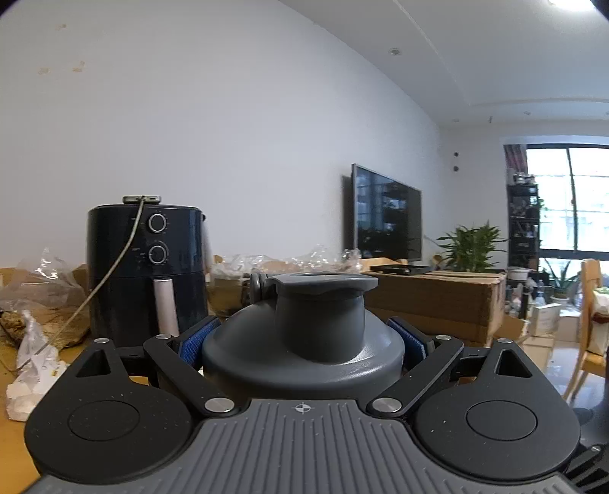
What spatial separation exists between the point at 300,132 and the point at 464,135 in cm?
254.4

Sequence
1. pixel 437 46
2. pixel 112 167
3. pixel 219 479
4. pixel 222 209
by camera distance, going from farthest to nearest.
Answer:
pixel 437 46 → pixel 222 209 → pixel 112 167 → pixel 219 479

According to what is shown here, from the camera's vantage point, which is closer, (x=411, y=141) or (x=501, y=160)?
(x=411, y=141)

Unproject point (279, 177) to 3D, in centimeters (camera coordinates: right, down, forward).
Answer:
(-10.8, -36.9, 128.3)

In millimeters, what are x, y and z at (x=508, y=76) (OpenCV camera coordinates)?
(1833, -1606, 1616)

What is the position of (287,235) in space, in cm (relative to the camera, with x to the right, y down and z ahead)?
(-6.8, -10.0, 134.1)

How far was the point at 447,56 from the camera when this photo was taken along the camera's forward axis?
1.60 m

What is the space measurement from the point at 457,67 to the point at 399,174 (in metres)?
1.13

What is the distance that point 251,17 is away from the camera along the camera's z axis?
1.07 metres

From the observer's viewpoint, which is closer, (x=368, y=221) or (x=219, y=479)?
(x=219, y=479)

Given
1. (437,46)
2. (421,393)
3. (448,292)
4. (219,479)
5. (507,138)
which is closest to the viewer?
(219,479)

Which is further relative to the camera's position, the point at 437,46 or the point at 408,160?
the point at 408,160

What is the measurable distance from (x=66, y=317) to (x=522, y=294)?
2.55m

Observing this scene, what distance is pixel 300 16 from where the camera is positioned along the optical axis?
1.30 m

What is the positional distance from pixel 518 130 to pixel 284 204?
308.7 cm

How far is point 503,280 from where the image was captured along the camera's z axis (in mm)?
385

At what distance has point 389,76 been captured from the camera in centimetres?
198.5

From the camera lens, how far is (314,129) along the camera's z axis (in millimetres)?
1423

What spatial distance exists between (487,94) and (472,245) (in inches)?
66.66

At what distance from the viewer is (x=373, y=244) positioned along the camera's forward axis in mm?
1736

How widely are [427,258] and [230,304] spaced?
216.2 cm

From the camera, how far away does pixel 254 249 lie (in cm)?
121.2

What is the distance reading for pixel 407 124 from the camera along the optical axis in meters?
2.21
